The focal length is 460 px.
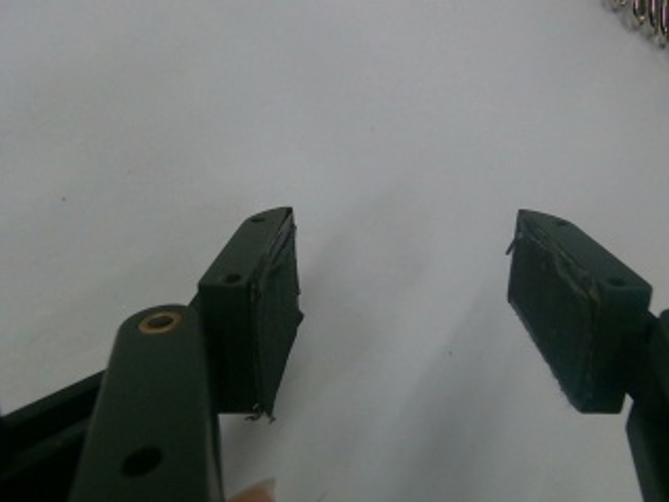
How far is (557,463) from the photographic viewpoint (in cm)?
13.0

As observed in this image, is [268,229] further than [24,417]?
Yes

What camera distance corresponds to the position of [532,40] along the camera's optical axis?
0.18 meters

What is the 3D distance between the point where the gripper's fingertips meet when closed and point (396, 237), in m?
0.04

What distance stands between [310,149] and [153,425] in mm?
107

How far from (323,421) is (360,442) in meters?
0.01

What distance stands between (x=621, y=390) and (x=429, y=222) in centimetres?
8.1

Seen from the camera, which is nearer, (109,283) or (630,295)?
(630,295)

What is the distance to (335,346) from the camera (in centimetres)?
13.0

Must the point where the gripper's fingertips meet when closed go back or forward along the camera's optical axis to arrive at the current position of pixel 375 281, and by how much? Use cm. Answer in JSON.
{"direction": "forward", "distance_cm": 3.1}

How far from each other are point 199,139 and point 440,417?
0.359 ft

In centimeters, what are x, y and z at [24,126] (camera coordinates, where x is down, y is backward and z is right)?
(-3.5, -13.5, -8.6)

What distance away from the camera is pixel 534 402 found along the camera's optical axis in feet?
0.44

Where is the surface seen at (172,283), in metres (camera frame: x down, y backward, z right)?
(0.009, -0.128, -0.044)

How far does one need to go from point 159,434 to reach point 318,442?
0.08m

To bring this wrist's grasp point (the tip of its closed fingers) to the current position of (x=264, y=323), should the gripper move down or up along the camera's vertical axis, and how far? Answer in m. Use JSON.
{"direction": "down", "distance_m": 0.017}

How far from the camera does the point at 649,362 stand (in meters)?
0.07

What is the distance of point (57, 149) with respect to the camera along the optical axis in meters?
0.13

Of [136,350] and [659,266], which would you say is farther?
[659,266]

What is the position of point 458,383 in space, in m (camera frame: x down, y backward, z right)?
(0.040, -0.132, 0.037)

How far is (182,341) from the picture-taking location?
7.0cm

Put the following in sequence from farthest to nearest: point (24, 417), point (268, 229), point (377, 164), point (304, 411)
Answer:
point (377, 164)
point (304, 411)
point (268, 229)
point (24, 417)

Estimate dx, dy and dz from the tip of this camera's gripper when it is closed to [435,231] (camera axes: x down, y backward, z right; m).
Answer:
(-0.002, -0.039, 0.018)

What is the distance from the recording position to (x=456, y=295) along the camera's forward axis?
0.14 metres

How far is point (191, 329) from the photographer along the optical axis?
73mm

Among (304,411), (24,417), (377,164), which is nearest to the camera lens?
(24,417)

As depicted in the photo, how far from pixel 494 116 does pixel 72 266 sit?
0.14 meters
